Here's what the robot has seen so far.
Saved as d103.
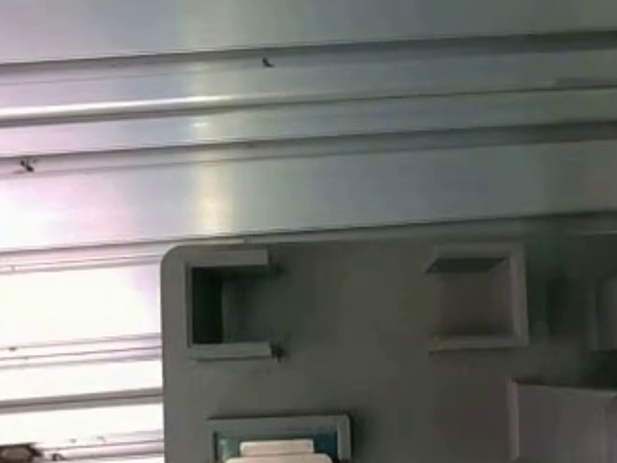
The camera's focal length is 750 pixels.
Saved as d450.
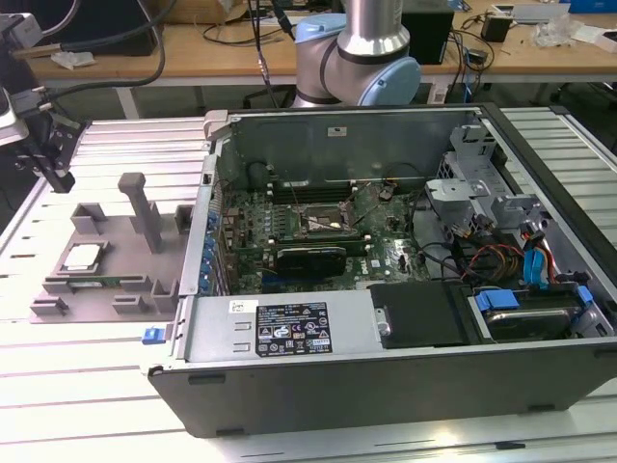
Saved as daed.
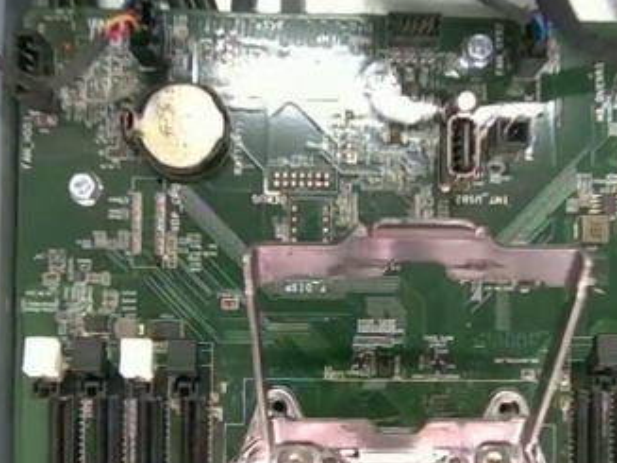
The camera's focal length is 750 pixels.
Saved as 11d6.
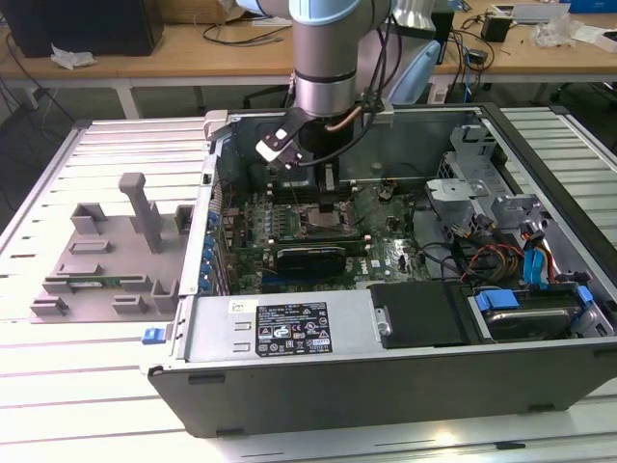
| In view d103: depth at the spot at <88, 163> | 32.8 cm |
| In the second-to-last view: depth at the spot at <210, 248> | 18.6 cm |
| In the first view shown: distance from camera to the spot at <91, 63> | 33.5 cm |
